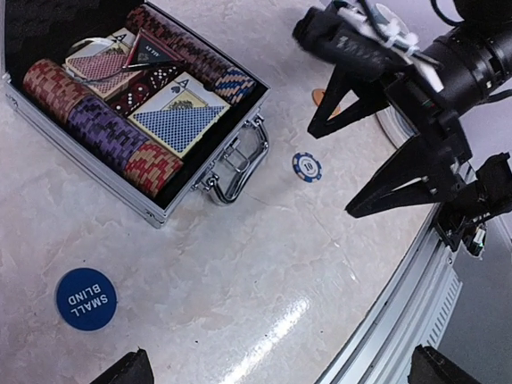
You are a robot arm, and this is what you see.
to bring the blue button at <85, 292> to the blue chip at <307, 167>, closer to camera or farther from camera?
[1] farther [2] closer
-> 1
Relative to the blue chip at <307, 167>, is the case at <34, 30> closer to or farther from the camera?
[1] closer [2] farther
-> 1
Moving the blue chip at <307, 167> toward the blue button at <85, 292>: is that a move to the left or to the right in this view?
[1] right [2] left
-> 2
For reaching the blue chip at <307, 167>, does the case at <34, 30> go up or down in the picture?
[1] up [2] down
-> 2
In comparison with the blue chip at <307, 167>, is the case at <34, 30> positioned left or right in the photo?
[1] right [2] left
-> 2
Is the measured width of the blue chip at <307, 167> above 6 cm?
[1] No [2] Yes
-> 1
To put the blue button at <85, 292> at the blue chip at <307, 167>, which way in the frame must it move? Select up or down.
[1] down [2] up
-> 2
